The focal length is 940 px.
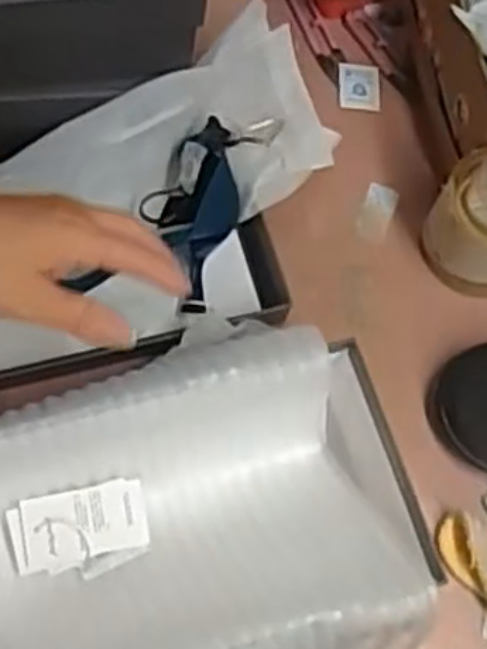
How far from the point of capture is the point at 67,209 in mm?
472

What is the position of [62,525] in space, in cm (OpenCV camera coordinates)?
(-11.7, 12.8, 61.6)

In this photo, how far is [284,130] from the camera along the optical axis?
0.700 meters

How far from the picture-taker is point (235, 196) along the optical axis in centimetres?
70.0

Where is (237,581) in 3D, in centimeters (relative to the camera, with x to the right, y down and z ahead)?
(-0.4, 15.3, 58.4)

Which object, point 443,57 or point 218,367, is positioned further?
point 443,57

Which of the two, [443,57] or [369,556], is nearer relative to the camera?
[369,556]

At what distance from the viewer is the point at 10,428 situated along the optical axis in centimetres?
56.6

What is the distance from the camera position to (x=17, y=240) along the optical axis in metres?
0.457

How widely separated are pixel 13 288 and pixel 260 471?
10.46 inches

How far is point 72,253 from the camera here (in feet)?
1.545

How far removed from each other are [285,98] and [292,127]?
0.024 metres

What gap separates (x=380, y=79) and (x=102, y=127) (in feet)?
0.892

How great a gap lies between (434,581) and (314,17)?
47.9 centimetres

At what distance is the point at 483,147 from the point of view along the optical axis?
2.265 ft

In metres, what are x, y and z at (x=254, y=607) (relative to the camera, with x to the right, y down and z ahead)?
(0.005, 0.160, 0.559)

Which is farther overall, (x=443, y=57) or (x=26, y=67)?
(x=443, y=57)

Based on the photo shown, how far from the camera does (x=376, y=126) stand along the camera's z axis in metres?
0.785

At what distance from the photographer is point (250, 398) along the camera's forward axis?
618 mm

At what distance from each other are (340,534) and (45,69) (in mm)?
360

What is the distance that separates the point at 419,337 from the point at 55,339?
0.879ft
